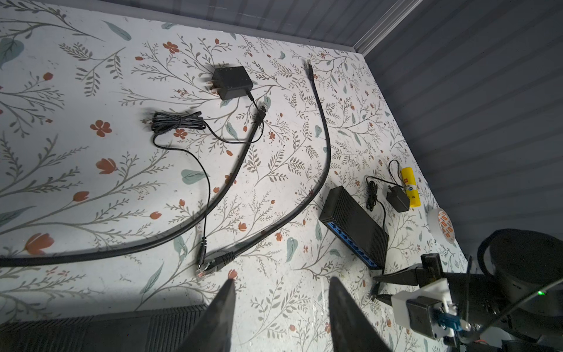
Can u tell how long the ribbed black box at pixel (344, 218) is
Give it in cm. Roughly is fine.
That's around 14 cm.
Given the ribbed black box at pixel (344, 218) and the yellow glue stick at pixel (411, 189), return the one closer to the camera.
The ribbed black box is closer.
